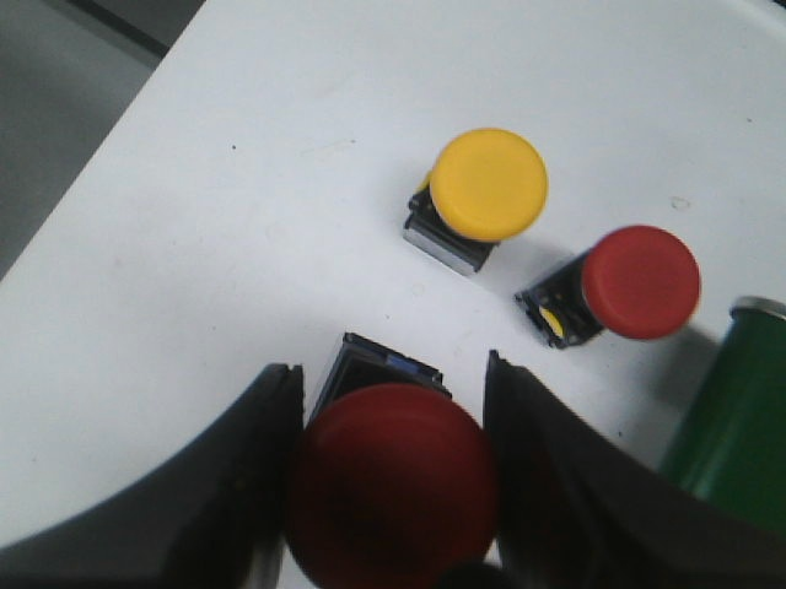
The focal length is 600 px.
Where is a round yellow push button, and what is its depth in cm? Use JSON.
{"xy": [489, 183], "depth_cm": 19.3}
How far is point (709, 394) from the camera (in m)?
0.20
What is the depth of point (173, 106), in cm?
26.6
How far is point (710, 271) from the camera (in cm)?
27.5
